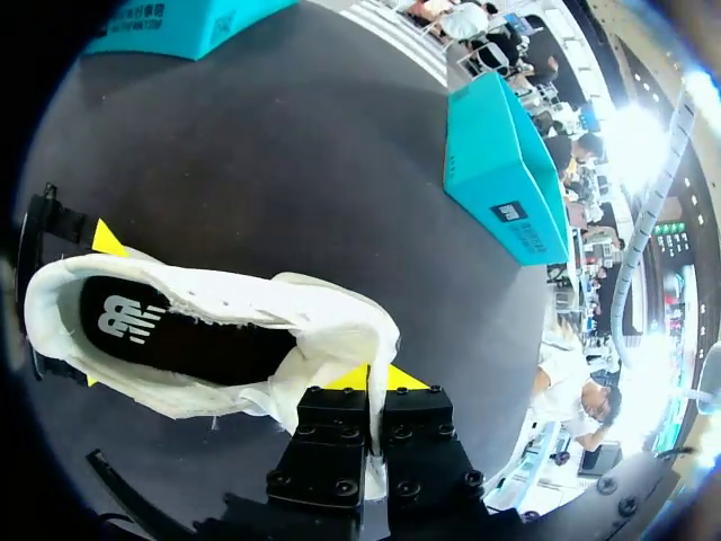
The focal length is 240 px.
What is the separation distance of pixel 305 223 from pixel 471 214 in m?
0.30

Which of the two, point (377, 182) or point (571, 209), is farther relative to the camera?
point (571, 209)

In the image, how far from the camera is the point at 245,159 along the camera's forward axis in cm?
18.0

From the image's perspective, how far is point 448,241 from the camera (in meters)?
0.35

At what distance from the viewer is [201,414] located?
120 millimetres

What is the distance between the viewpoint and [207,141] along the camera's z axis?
156 mm

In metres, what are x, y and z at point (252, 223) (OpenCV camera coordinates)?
(-0.110, -0.047, 0.187)

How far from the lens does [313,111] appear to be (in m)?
0.22

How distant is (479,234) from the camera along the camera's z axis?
407mm

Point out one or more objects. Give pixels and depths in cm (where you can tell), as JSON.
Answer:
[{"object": "tongue", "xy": [339, 339]}, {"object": "dark insole", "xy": [180, 331], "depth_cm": 14.2}]

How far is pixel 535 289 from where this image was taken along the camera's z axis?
61.9 cm

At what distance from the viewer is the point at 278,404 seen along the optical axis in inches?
5.65

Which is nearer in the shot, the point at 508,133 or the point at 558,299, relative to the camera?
the point at 508,133

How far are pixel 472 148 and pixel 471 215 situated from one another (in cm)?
12.5

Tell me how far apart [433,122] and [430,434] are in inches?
17.78

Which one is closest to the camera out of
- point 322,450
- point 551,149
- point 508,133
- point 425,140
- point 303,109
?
point 322,450

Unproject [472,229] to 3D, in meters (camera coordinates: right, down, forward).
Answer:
(0.171, -0.085, 0.393)

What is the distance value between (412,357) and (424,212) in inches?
7.74
